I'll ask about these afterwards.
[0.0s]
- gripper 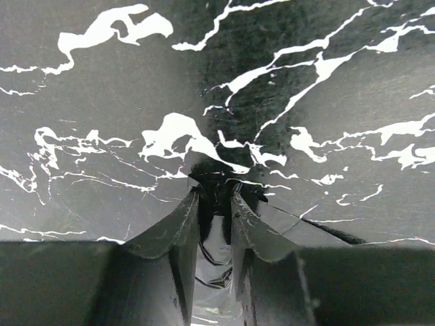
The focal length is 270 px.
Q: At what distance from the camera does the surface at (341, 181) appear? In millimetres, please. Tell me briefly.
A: Somewhere near 131 mm.
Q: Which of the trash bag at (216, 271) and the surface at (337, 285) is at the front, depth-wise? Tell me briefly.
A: The surface at (337, 285), I think.
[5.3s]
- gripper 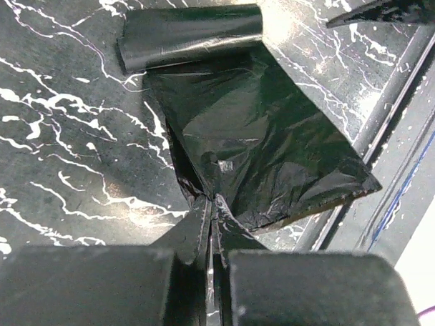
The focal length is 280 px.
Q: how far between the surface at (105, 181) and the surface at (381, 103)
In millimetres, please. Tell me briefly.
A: I get 333 mm.
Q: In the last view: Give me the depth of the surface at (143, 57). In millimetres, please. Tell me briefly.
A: Depth: 241 mm.
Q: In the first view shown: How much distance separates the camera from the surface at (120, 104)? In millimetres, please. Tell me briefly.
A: 126 mm.
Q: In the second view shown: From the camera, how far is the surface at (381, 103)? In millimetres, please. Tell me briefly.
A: The surface at (381, 103) sits about 345 mm away.
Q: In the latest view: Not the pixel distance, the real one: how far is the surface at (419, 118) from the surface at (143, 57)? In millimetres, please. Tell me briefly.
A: They're about 351 mm apart.
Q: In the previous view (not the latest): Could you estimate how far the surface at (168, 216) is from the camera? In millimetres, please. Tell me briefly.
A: 106 mm, roughly.
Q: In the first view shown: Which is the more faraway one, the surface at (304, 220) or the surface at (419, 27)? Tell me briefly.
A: The surface at (304, 220) sits farther back.
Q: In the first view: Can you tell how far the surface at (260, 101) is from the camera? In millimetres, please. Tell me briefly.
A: I'd say 112 mm.
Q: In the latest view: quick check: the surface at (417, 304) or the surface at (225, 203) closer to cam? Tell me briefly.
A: Going with the surface at (225, 203).
